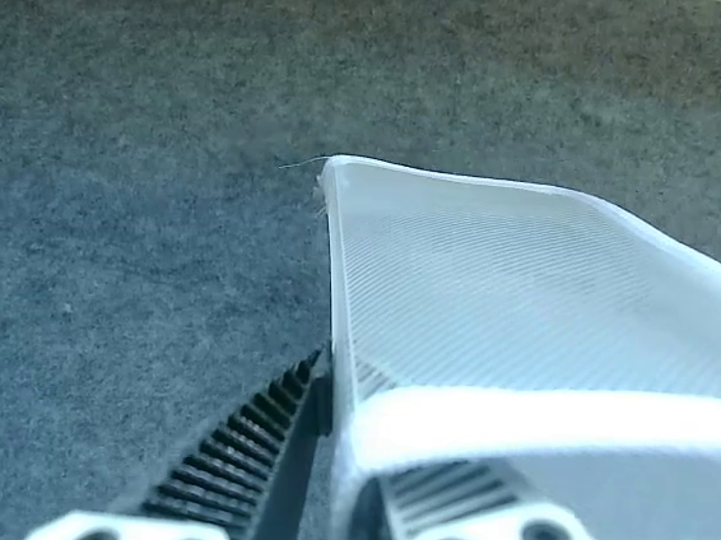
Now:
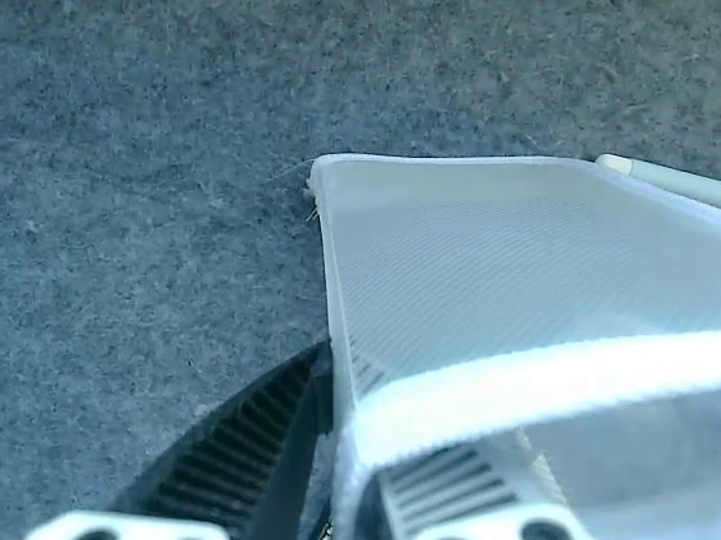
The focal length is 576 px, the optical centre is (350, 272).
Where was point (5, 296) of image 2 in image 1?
[34, 368]
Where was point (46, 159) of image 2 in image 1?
[88, 255]
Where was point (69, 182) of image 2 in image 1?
[105, 273]
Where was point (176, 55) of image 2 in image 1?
[205, 179]
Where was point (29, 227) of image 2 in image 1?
[66, 309]
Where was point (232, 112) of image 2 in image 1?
[248, 220]
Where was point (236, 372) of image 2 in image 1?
hidden
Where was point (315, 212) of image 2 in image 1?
[315, 300]
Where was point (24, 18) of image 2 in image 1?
[85, 148]
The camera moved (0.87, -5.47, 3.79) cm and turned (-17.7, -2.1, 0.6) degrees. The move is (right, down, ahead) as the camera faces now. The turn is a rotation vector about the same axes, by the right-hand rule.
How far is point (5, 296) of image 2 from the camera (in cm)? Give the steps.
Match in image 1: (34, 368)
Lens distortion: small
With the camera's turn undone = (34, 368) rotated by (17.7, 2.1, -0.6) degrees = (62, 192)
Parallax in y = 192 - 296 = -104 px
Pixels from centre = 192 - 272 = -80 px
Depth = (focal length * move down - pixels from centre * move ahead) / parallax = (576 * (-5.47) - (-80) * 3.79) / (-104) = (-3150.72 - (-303.2)) / (-104) = -2847.52 / (-104) = 27.4 cm
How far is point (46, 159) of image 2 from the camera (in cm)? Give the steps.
Match in image 1: (88, 255)
Lens distortion: small
With the camera's turn undone = (88, 255) rotated by (17.7, 2.1, -0.6) degrees = (98, 74)
Parallax in y = 74 - 159 = -85 px
Pixels from centre = 74 - 272 = -198 px
Depth = (focal length * move down - pixels from centre * move ahead) / parallax = (576 * (-5.47) - (-198) * 3.79) / (-85) = (-3150.72 - (-750.42)) / (-85) = -2400.3 / (-85) = 28.2 cm
